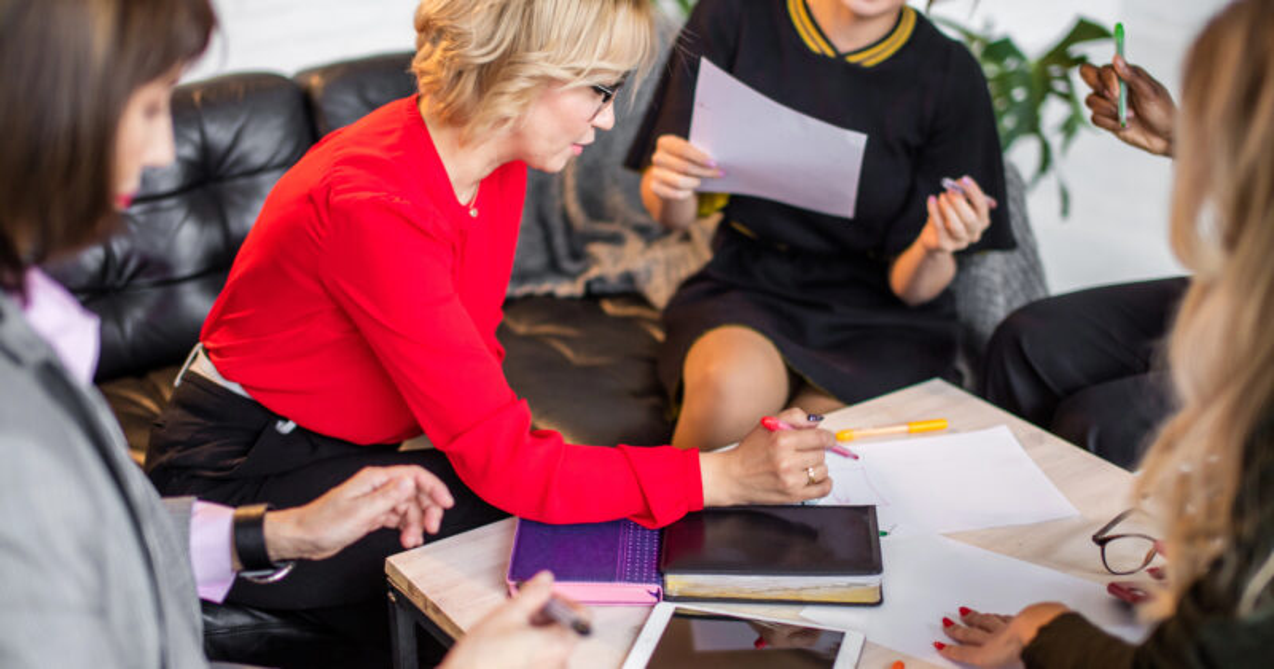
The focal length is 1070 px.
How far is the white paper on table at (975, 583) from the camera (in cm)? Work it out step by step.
Edge pixels: (801, 614), (1142, 635)
Actual span ≈ 35.5 cm
Apparent span = √((1142 − 801)² + (635 − 614)²) = 342 px
Distance = focal length × actual span / apparent span = 1070 × 35.5 / 342 = 111.1 cm
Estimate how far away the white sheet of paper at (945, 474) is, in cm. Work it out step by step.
Edge pixels: (813, 502), (1043, 472)
Actual span ≈ 28.5 cm
Apparent span = √((1043 − 813)² + (502 − 472)²) = 232 px
Distance = focal length × actual span / apparent span = 1070 × 28.5 / 232 = 131.4 cm
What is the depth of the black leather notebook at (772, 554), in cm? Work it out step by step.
Edge pixels: (660, 554), (881, 554)
Actual span ≈ 23.1 cm
Apparent span = 881 − 660 = 221 px
Distance = focal length × actual span / apparent span = 1070 × 23.1 / 221 = 111.8 cm
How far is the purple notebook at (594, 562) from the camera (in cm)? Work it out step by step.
Edge pixels: (509, 562), (659, 562)
Actual span ≈ 16.1 cm
Apparent span = 659 − 509 = 150 px
Distance = focal length × actual span / apparent span = 1070 × 16.1 / 150 = 114.8 cm
